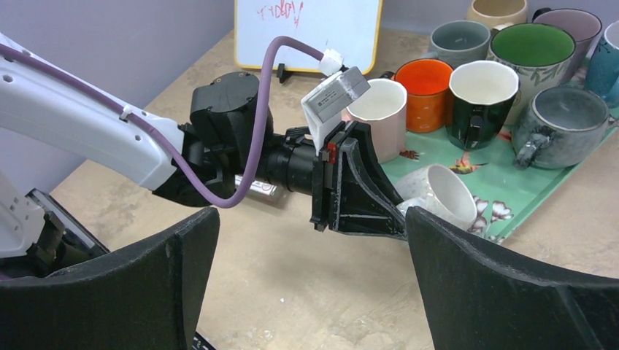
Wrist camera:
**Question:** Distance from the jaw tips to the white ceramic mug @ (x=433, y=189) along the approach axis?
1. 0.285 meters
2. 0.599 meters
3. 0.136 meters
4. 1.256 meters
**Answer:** 3. 0.136 meters

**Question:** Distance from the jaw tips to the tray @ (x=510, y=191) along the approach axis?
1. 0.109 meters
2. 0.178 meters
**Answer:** 2. 0.178 meters

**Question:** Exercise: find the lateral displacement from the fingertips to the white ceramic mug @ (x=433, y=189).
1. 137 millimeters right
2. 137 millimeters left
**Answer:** 1. 137 millimeters right

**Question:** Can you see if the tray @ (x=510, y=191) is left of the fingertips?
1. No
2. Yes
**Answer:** 1. No

